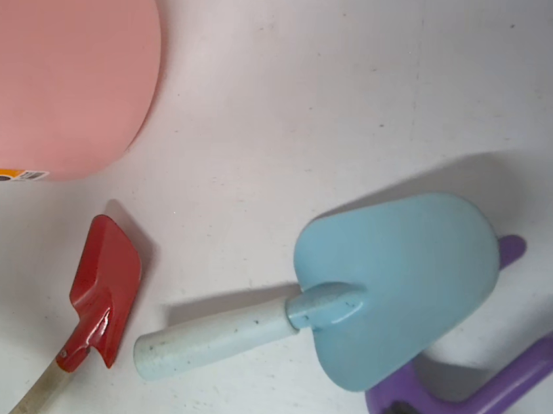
Is the point at column 457, row 289 less than 130 millimeters from the camera? (yes/no)
Answer: No
Camera distance of the point at column 437, row 358?
Answer: Approx. 217 millimeters
quick q: the point at column 368, row 297 under 100 millimeters from the cam? (yes/no)
Answer: No
Need depth of the point at column 105, row 27 from the camera.
Answer: Approx. 236 millimeters
Depth to the point at column 461, row 358, please.
Answer: Approx. 213 millimeters
Less than 340 millimeters from the camera: is that where the point at column 468, row 384 is? (yes/no)
Answer: Yes
